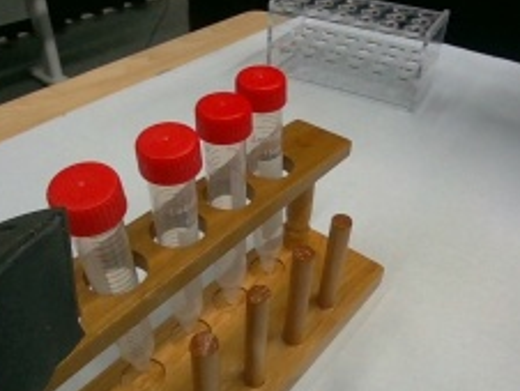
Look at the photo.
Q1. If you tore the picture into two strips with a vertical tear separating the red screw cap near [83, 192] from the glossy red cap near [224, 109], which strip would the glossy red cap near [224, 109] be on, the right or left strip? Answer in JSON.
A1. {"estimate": "right"}

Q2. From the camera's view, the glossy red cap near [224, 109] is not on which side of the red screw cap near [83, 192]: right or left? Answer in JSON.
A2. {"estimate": "left"}

